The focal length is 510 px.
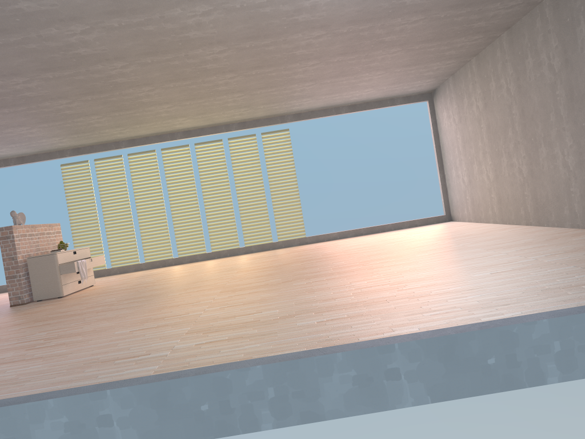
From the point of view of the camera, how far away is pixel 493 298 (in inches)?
113

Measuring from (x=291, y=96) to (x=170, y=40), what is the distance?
3.38m

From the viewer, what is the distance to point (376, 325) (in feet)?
8.82

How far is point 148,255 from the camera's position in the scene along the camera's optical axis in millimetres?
9603

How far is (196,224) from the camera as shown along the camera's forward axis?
9.60 meters

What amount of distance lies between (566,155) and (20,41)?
5.46m

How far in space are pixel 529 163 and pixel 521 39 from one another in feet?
4.86

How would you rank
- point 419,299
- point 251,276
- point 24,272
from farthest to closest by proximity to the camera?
1. point 24,272
2. point 251,276
3. point 419,299

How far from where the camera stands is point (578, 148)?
5211 mm

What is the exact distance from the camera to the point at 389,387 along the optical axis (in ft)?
6.02

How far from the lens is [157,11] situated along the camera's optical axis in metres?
4.18

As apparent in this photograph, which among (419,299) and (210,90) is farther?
(210,90)

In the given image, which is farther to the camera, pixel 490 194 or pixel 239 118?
pixel 239 118

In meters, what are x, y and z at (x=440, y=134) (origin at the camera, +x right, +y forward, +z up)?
(2.77, 9.49, 1.59)

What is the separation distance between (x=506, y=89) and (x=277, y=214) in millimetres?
4607

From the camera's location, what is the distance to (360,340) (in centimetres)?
245

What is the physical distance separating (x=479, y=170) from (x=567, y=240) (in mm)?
3391

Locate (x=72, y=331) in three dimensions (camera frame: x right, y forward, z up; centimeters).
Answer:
(-175, 402, -89)

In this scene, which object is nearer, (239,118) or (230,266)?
(230,266)

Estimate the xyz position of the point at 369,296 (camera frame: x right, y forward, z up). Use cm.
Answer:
(53, 352, -53)

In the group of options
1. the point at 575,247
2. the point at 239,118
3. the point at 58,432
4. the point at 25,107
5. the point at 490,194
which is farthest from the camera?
the point at 239,118

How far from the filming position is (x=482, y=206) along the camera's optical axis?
799 centimetres

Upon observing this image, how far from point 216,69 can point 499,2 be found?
10.4 ft
